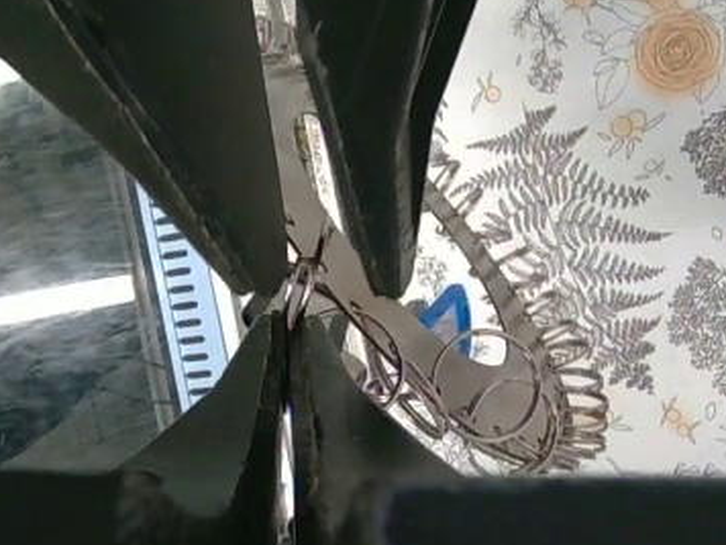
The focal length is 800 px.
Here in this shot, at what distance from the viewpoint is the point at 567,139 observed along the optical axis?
1.372 feet

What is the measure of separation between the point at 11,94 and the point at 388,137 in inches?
18.78

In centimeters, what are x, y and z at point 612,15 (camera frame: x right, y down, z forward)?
(12.4, -12.8, 40.1)

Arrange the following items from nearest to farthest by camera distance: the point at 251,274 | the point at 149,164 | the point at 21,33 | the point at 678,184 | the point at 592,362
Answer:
the point at 21,33
the point at 149,164
the point at 251,274
the point at 678,184
the point at 592,362

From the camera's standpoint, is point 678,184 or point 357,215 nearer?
point 357,215

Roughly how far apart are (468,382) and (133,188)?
374 millimetres

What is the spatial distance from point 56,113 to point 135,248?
0.337 ft

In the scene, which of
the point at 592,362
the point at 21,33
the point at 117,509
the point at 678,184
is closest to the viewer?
the point at 117,509

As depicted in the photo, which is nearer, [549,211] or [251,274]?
[251,274]

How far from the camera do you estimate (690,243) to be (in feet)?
1.35

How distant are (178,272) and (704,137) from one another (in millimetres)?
304

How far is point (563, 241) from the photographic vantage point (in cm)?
42.7

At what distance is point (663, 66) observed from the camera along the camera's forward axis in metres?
0.40

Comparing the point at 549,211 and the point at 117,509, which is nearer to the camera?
the point at 117,509

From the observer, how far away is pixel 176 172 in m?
0.11

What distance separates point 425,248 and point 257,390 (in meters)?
0.35

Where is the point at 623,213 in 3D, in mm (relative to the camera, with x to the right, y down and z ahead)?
(132, -31, 417)

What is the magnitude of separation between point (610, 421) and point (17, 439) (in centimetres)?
39.5

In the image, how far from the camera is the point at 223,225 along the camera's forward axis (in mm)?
126

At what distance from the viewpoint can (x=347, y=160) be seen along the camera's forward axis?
108mm

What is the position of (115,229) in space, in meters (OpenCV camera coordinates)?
(-0.159, -0.027, 0.502)

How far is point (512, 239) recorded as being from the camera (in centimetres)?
43.5

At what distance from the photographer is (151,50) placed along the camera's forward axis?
0.329 ft
